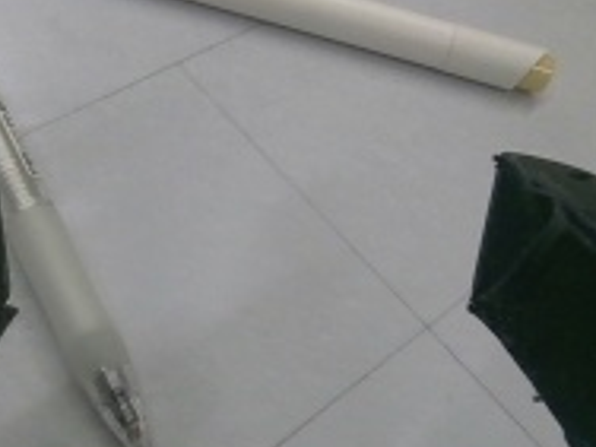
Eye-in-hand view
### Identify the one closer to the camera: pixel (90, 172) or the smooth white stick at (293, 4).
The closer one is pixel (90, 172).

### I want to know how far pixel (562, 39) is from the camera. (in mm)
About 216 mm.

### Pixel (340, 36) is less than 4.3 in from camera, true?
No.

